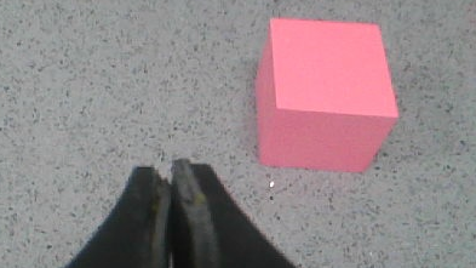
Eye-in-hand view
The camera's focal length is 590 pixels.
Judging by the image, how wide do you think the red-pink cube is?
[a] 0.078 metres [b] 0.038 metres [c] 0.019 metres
a
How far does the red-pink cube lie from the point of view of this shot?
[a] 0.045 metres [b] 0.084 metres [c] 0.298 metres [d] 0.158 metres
c
